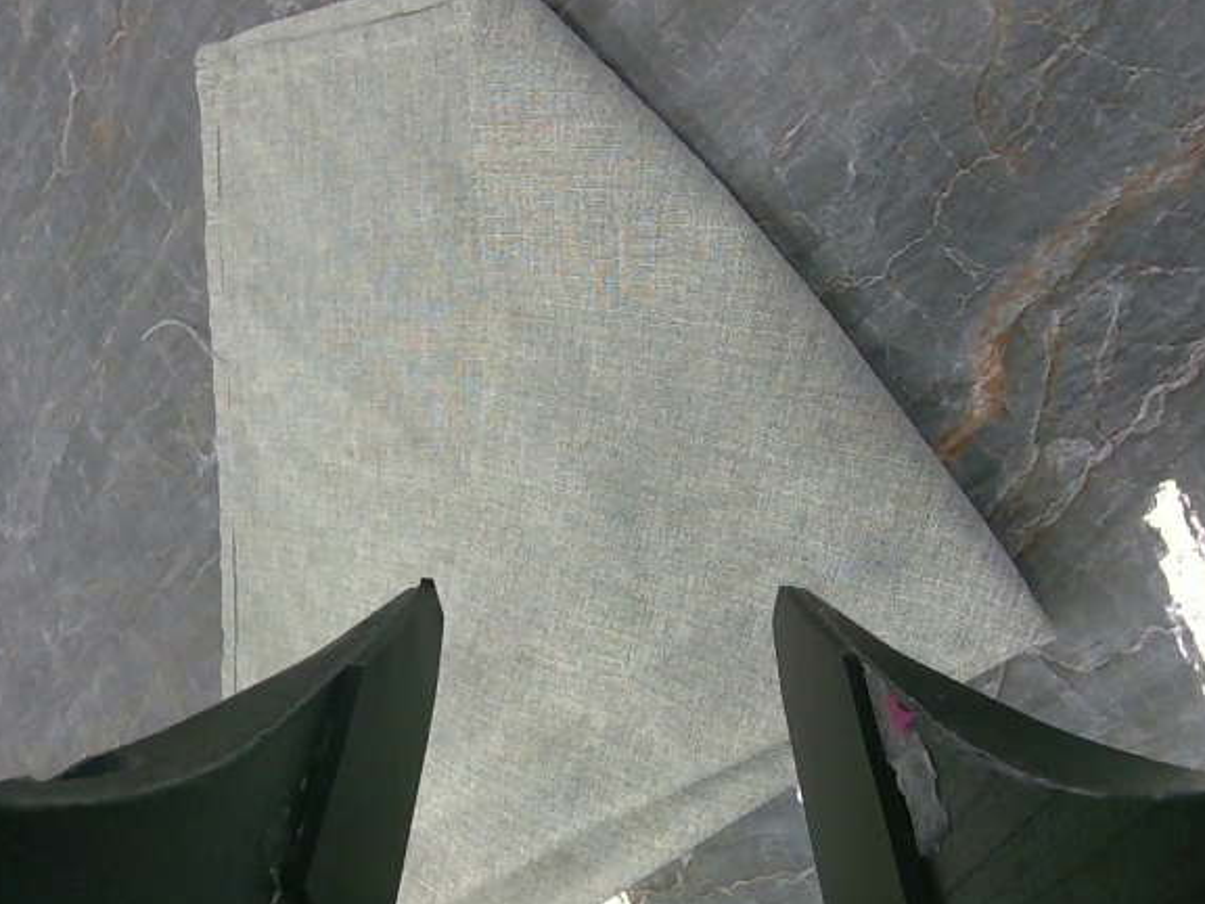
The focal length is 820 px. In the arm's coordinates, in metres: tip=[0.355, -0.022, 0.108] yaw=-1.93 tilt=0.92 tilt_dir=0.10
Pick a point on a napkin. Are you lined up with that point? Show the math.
Napkin: pixel (519, 473)
Where the gripper would land if lowered vertically: (766, 553)
Offset right in the image ≈ -0.090 m
Offset up in the image ≈ 0.020 m
Image right, in the arm's axes = (cos(yaw), sin(yaw)) = (cos(-1.93), sin(-1.93)) = (-0.352, -0.936)
Image up, in the arm's axes = (-sin(yaw), cos(yaw)) = (0.936, -0.352)
Move = offset right × image right + offset up × image up = -0.090 × (-0.352, -0.936) + 0.020 × (0.936, -0.352) = (0.050, 0.077) m
Goal = tip + move = (0.355, -0.022) + (0.050, 0.077) = (0.405, 0.055) m
Distance to move = √(0.050² + 0.077²) = 0.092 m
Lined up (within 0.02 m)? 0.092 ≥ 0.02, so no
